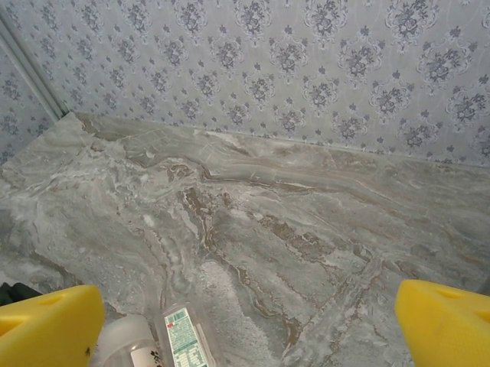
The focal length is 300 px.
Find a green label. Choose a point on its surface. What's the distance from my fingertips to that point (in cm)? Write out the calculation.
Where the fingertips would meet: pixel (249, 296), depth ≈ 9.3 cm
Green label: pixel (187, 355), depth ≈ 30.4 cm
Ahead = object depth − fingertip depth = 30.4 − 9.3 = 21.1 cm
Right of the fingertips ≈ -6.1 cm
Down from the fingertips ≈ 14.0 cm
Straight-line distance = √(ahead² + right² + down²) = √(21.1² + (-6.1)² + 14.0²) = 26.0 cm
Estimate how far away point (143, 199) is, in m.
0.55
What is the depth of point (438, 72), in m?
0.44
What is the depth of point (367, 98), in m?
0.51
